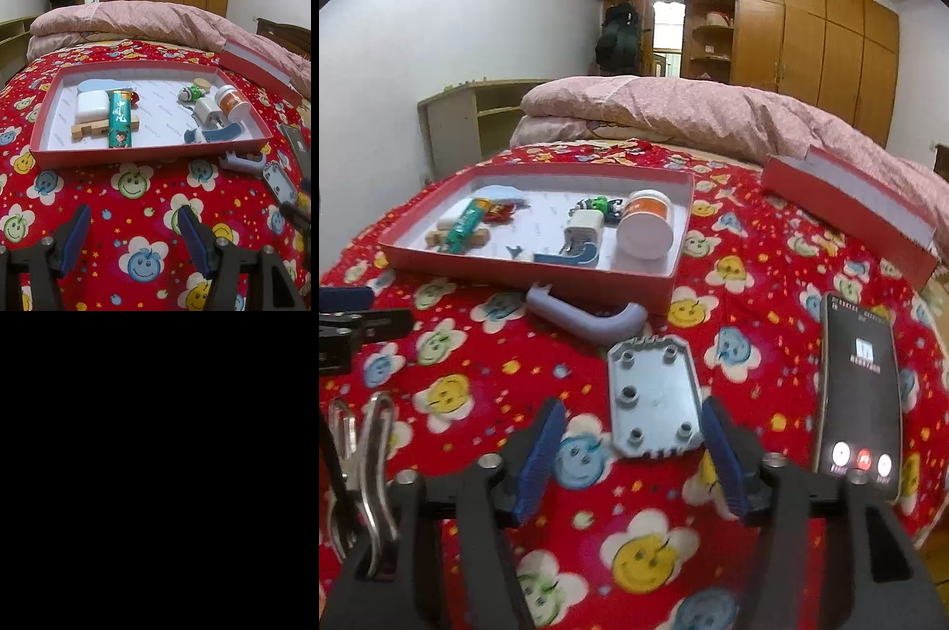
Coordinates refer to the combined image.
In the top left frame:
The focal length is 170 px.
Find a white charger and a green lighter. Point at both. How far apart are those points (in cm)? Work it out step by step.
White charger: pixel (206, 110), depth ≈ 18.6 cm
Green lighter: pixel (120, 120), depth ≈ 16.9 cm
Gap across the image ≈ 10.5 cm
Depth gap = 18.6 − 16.9 = 1.7 cm
Straight-line distance = √(gap across the image² + depth gap²) = √(10.5² + 1.7²) = 10.6 cm
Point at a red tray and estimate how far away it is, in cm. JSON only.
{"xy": [140, 154], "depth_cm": 15.2}
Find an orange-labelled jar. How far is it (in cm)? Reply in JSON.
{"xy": [233, 103], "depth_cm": 18.3}
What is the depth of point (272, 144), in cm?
19.4
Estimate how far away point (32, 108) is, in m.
0.206
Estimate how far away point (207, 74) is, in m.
0.257
